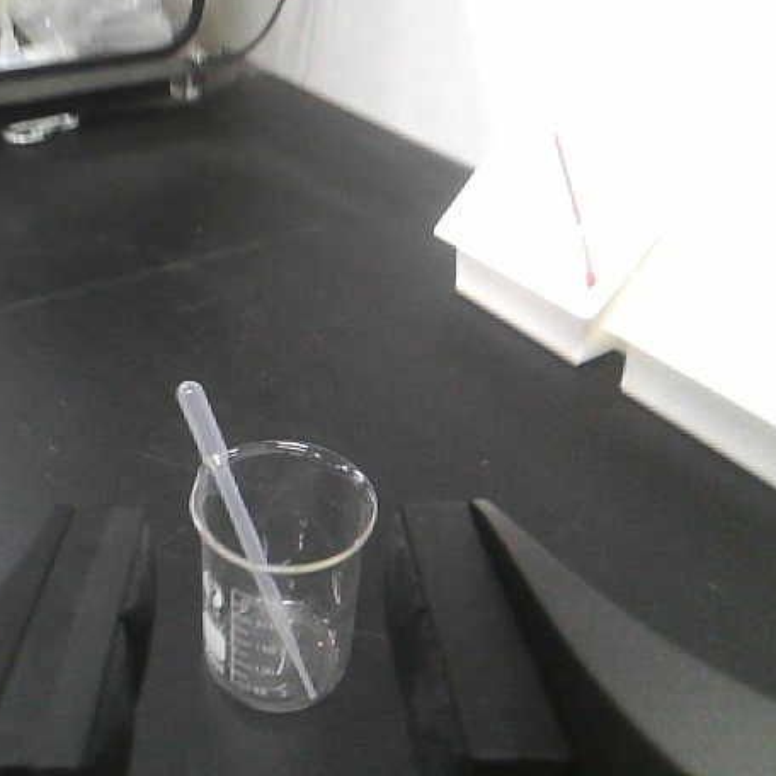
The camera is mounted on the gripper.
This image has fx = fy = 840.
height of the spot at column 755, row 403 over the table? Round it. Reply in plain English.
It's 6 centimeters up.
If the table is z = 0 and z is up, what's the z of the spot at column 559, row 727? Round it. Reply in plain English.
It's 29 centimeters up.
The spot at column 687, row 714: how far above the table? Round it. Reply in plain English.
Its height is 30 centimeters.
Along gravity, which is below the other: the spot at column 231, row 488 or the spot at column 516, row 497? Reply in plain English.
The spot at column 516, row 497 is lower.
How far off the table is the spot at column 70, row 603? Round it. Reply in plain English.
Its height is 28 centimeters.
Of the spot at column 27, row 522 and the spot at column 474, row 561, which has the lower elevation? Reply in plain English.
It's the spot at column 27, row 522.
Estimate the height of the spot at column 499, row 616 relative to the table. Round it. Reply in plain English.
Its height is 28 centimeters.
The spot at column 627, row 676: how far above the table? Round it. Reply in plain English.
It's 29 centimeters up.
